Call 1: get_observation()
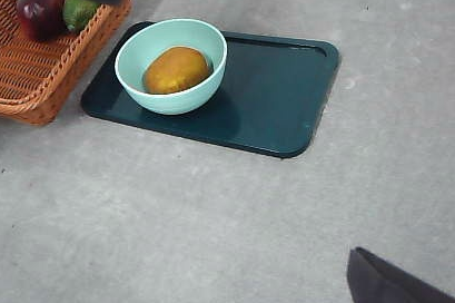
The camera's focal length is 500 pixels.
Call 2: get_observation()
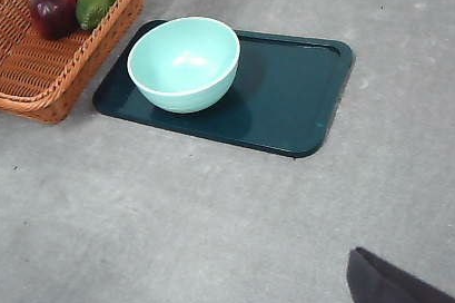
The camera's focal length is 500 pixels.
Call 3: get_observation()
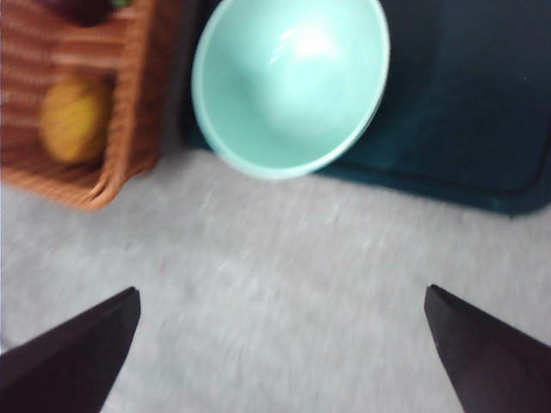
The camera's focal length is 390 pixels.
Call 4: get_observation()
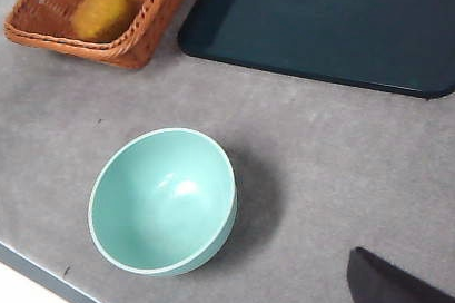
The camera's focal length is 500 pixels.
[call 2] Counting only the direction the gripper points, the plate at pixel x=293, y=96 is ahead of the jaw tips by 410 mm.
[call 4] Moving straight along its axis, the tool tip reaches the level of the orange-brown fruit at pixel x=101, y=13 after 432 mm.
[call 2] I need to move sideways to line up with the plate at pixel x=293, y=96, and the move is 137 mm to the right.
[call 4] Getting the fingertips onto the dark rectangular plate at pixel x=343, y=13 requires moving 164 mm to the right, 17 mm up and 367 mm forward.
